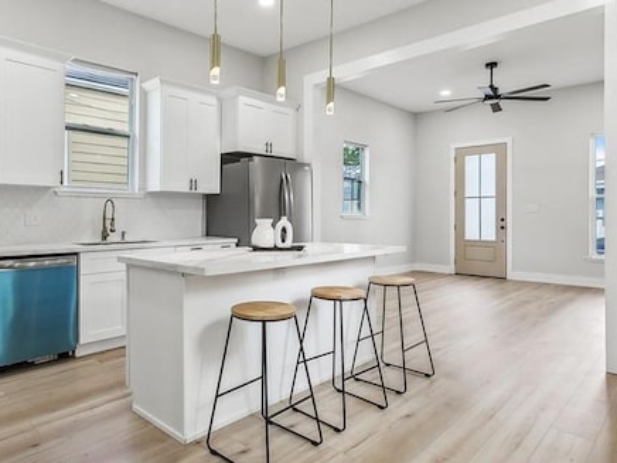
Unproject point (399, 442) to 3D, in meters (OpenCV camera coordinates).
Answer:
(0.45, 1.07, 2.37)

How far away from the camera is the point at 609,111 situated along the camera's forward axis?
3.49 metres

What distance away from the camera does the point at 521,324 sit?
15.9ft

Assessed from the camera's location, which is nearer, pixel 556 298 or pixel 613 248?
pixel 613 248

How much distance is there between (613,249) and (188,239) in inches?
142

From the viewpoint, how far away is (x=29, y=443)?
2.17 meters

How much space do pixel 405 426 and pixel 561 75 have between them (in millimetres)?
6028

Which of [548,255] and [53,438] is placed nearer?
[53,438]

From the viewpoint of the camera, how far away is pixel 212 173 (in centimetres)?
490

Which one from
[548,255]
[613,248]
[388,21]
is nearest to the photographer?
[613,248]

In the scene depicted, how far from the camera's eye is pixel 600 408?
2877 mm

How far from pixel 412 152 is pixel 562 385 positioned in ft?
20.6

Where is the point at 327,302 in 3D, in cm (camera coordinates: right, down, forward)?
(12, 50, 320)

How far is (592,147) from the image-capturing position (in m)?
7.18

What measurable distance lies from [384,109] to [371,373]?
5726 mm

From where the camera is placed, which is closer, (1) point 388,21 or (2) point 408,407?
(2) point 408,407

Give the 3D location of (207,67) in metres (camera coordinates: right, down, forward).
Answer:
(-1.20, -1.94, 5.17)

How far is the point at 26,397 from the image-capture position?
2.72m

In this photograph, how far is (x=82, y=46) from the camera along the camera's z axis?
4.02 metres

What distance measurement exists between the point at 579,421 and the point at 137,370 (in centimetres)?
251

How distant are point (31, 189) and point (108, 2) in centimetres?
198

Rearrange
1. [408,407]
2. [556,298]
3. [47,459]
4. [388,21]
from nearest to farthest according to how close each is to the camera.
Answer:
[47,459] < [408,407] < [388,21] < [556,298]

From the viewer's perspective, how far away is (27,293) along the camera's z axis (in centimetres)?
313
